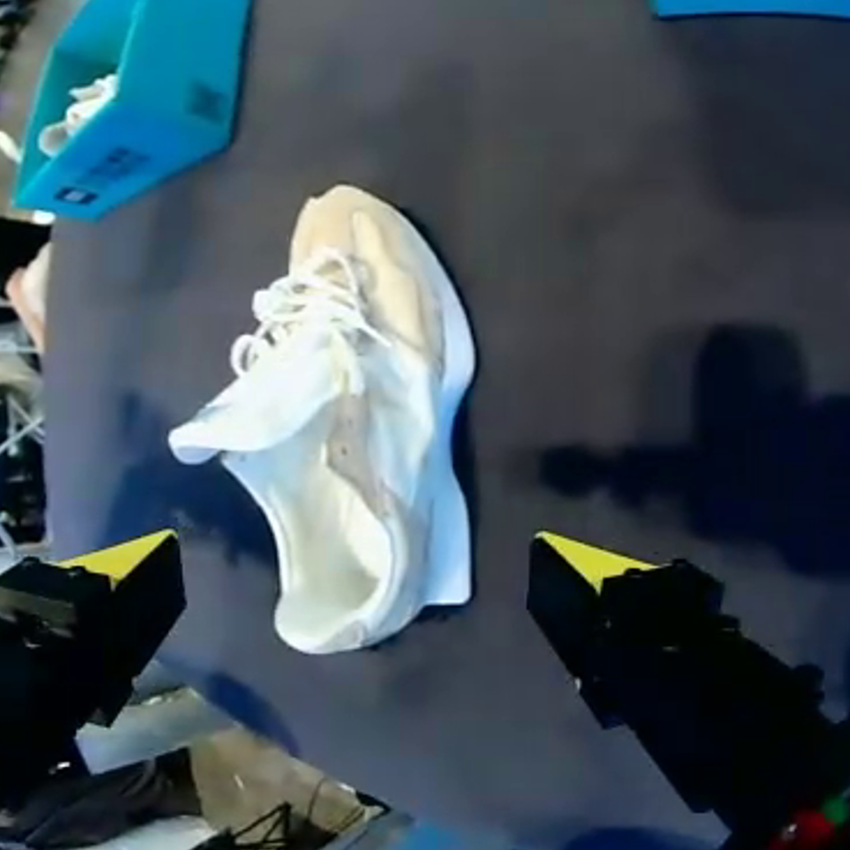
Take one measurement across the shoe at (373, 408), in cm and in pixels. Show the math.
Real size ≈ 15.6 cm
Opposite edges: (243, 484), (472, 351)
Size in pixels = sqrt((472 - 243)^2 + (484 - 351)^2) = 265 px
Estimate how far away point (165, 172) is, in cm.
50.3
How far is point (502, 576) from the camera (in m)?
0.282
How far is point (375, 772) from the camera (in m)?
0.331
